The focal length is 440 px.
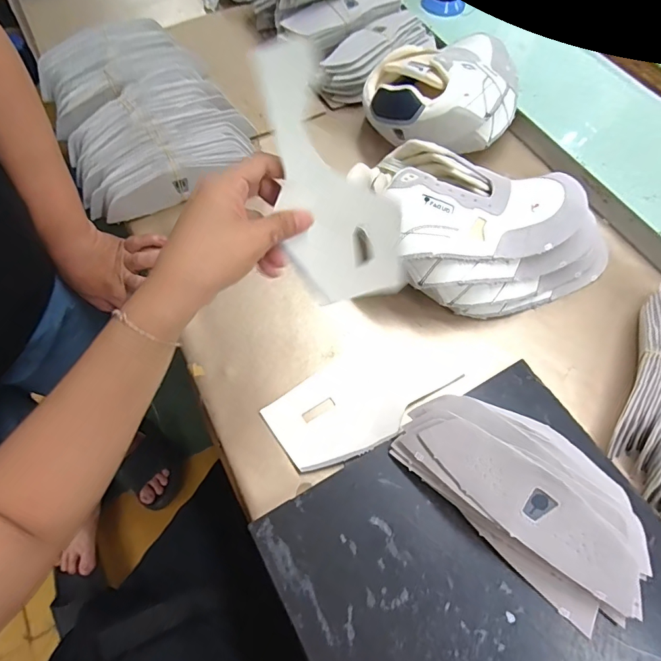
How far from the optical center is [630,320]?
1.580 feet

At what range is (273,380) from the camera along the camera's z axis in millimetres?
452

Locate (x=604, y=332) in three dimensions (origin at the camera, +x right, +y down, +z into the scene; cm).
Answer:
(29.7, 0.2, 47.7)

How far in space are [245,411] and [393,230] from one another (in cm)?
22.4

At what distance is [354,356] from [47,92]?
1.891ft

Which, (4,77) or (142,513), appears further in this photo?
(142,513)

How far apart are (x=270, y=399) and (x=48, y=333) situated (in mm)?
271

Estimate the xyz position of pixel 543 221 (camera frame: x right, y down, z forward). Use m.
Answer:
(0.213, -0.109, 0.439)

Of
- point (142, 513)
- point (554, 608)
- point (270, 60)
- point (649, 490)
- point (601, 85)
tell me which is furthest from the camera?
point (142, 513)

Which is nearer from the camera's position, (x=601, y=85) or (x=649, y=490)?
(x=649, y=490)

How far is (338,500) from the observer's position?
37.7 cm

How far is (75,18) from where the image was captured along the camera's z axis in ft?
2.557

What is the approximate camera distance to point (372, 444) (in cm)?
40.7

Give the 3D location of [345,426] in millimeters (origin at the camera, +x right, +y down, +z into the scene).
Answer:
(14, 93, 427)

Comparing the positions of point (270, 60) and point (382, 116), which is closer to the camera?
point (270, 60)

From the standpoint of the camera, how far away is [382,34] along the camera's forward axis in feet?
2.031

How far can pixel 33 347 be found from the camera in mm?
483

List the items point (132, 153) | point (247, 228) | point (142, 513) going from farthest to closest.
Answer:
1. point (142, 513)
2. point (132, 153)
3. point (247, 228)

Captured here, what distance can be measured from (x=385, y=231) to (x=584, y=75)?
20.24 inches

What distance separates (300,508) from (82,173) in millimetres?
472

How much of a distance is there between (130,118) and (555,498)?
60.8cm

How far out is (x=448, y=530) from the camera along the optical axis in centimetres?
36.7

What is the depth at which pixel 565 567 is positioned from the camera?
0.323 m
